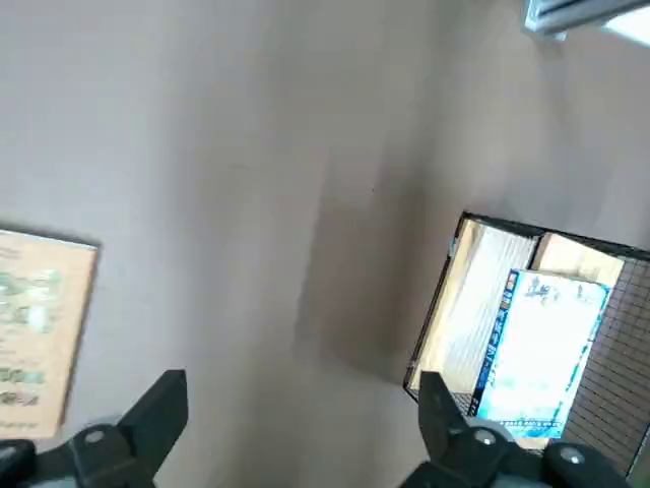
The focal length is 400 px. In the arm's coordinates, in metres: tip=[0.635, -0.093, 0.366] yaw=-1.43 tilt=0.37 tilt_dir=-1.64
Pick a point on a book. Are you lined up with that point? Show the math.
Book: at (549, 314)
Spot straight below the gripper: (221, 235)
Offset right in the picture ≈ 0.382 m
Offset up in the picture ≈ -0.100 m
Picture right, in the arm's axes = (cos(yaw), sin(yaw)) = (cos(-1.43), sin(-1.43)) = (0.140, -0.990)
Picture up, in the arm's axes = (-sin(yaw), cos(yaw)) = (0.990, 0.140)
Move = offset right × picture right + offset up × picture up = 0.382 × (0.140, -0.990) + (-0.100) × (0.990, 0.140) = (-0.046, -0.392) m
New position = tip + move = (0.635, -0.093) + (-0.046, -0.392) = (0.589, -0.485) m
Length of the move = √((-0.046)² + (-0.392)²) = 0.395 m
Lined up (within 0.02 m)? 0.395 ≥ 0.02, so no
